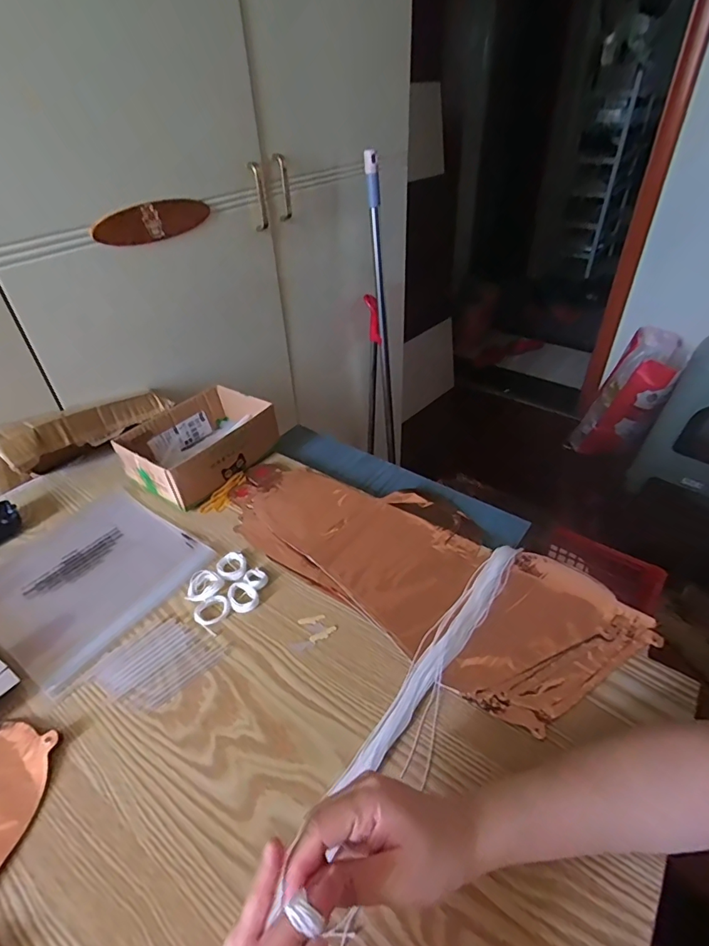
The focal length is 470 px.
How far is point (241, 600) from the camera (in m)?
0.485
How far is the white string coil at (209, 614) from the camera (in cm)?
48.0
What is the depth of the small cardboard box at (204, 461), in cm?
65.6
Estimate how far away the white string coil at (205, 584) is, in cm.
50.2
